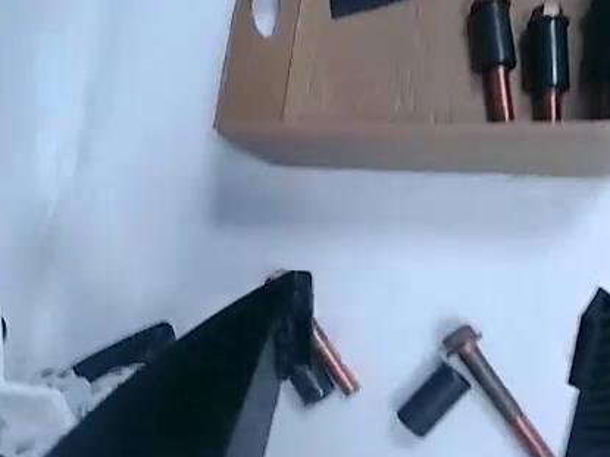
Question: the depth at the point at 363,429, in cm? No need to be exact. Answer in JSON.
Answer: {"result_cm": 32}

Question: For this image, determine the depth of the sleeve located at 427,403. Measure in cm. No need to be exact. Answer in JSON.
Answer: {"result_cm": 30}

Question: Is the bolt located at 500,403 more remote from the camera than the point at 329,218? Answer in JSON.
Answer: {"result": false}

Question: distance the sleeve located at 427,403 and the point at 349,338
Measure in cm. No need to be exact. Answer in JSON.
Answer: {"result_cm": 5}

